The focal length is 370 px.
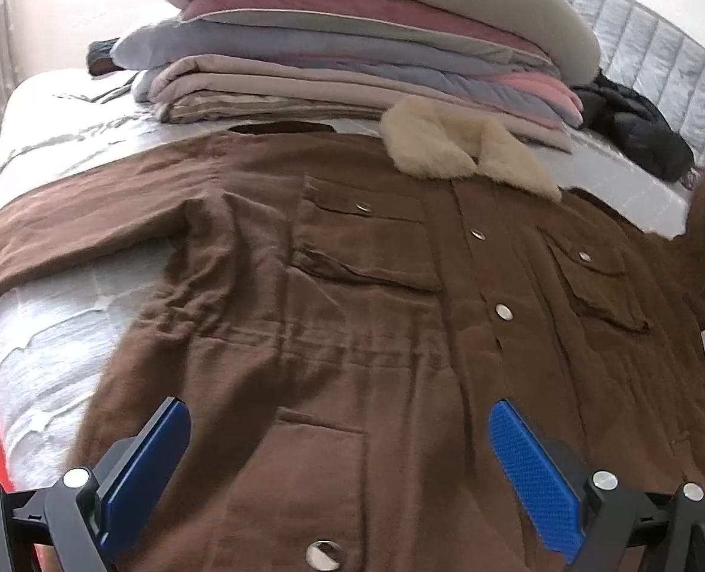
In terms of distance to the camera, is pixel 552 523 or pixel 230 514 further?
pixel 230 514

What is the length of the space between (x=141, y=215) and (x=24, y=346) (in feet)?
0.496

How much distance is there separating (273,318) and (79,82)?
0.960m

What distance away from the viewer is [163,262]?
273 millimetres

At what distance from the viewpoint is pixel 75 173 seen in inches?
13.34

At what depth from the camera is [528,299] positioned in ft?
1.047

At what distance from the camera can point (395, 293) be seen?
0.958ft

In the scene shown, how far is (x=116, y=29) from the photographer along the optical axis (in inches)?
53.45

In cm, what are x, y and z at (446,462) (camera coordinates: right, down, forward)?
(5.2, 9.5, 18.0)

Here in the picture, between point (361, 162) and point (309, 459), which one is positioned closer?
point (309, 459)

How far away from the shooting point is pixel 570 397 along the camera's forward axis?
247 millimetres

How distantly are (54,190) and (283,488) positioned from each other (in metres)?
0.400

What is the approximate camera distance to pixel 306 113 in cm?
55.6

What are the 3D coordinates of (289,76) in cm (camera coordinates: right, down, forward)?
(-10.0, -34.4, 52.6)

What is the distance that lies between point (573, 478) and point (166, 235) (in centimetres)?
32.0

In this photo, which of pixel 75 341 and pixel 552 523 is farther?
pixel 75 341

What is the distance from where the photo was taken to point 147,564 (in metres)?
0.118

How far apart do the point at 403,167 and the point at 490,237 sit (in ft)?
0.448

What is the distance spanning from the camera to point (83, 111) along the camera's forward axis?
0.519 m

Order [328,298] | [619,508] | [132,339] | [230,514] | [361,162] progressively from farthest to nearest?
[361,162] → [328,298] → [132,339] → [230,514] → [619,508]

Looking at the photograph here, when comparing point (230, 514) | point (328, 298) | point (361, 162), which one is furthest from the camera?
point (361, 162)

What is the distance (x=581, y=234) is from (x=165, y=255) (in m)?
0.496

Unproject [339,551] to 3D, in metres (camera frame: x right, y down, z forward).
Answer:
(-0.005, 0.115, 0.130)
